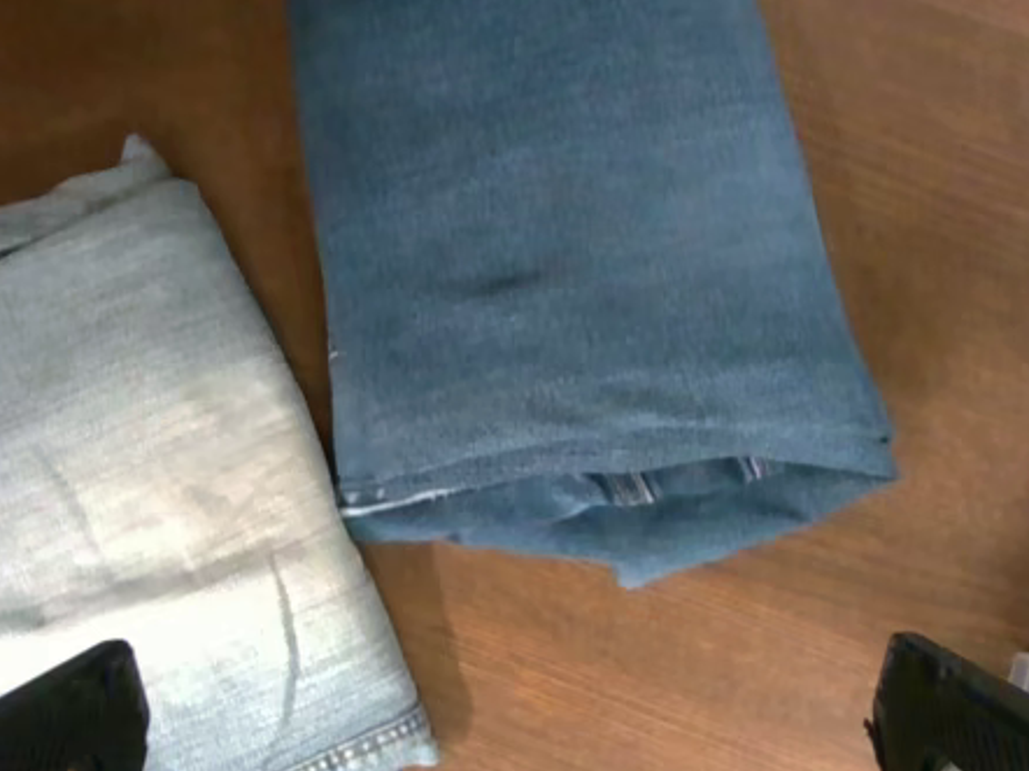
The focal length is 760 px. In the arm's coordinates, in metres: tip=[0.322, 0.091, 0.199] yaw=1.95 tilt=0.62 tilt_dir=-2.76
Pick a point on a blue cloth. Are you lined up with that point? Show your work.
Blue cloth: at (611, 406)
Going straight down, the gripper lands at: (515, 583)
Error right in the image ~ 0.032 m
Error up in the image ~ 0.061 m
Image right, in the arm's axes = (cos(yaw), sin(yaw)) = (cos(1.95), sin(1.95)) = (-0.370, 0.929)
Image up, in the arm's axes = (-sin(yaw), cos(yaw)) = (-0.929, -0.370)
Move = error right * image right + error up * image up = 0.032 * (-0.370, 0.929) + 0.061 * (-0.929, -0.370) = (-0.069, 0.007) m
New position = tip + move = (0.322, 0.091) + (-0.069, 0.007) = (0.253, 0.098) m
Distance to move = sqrt((-0.069)**2 + 0.007**2) = 0.069 m
Lined up (within 0.02 m)? 0.069 >= 0.02, so no
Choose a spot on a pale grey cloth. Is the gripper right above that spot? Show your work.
Pale grey cloth: at (91, 492)
Going straight down, the gripper lands at: (515, 583)
Error right in the image ~ -0.150 m
Error up in the image ~ 0.033 m
Image right, in the arm's axes = (cos(yaw), sin(yaw)) = (cos(1.95), sin(1.95)) = (-0.370, 0.929)
Image up, in the arm's axes = (-sin(yaw), cos(yaw)) = (-0.929, -0.370)
Move = error right * image right + error up * image up = -0.150 * (-0.370, 0.929) + 0.033 * (-0.929, -0.370) = (0.025, -0.152) m
New position = tip + move = (0.322, 0.091) + (0.025, -0.152) = (0.347, -0.061) m
Distance to move = sqrt(0.025**2 + (-0.152)**2) = 0.154 m
Lined up (within 0.02 m)? 0.154 >= 0.02, so no
